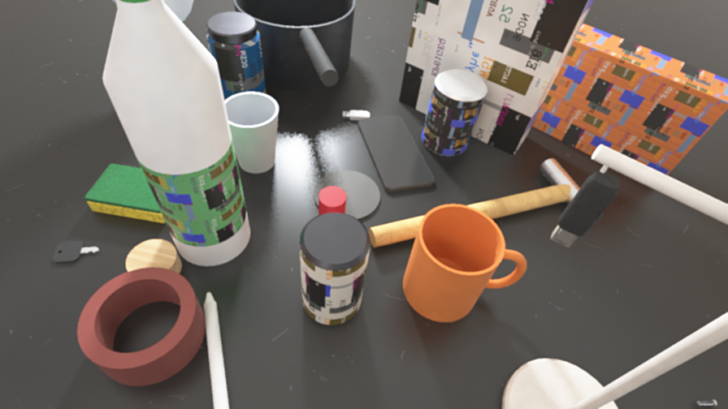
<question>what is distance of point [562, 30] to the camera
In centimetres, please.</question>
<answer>52.0 centimetres</answer>
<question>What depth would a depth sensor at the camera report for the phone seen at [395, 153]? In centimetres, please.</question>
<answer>64.0 centimetres</answer>
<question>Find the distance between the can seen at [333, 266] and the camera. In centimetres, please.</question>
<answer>37.4 centimetres</answer>
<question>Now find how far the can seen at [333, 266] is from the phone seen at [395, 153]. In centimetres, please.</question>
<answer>30.5 centimetres</answer>
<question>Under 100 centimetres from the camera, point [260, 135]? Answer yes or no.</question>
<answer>Yes</answer>
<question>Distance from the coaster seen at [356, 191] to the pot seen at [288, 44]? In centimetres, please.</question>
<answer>26.7 centimetres</answer>
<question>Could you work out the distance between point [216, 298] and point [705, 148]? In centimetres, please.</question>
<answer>81.4 centimetres</answer>
